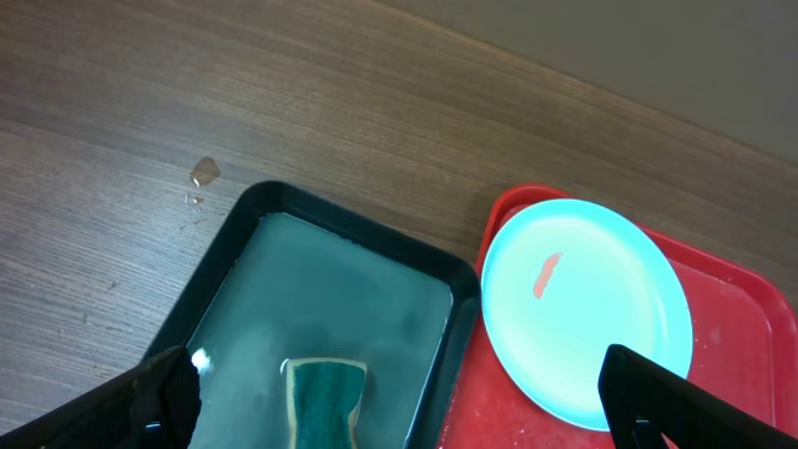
vector from the fingertips to the green sponge, camera axes (x right, y up, z backward), in centimeters?
=> (-4.8, -7.0, -17.6)
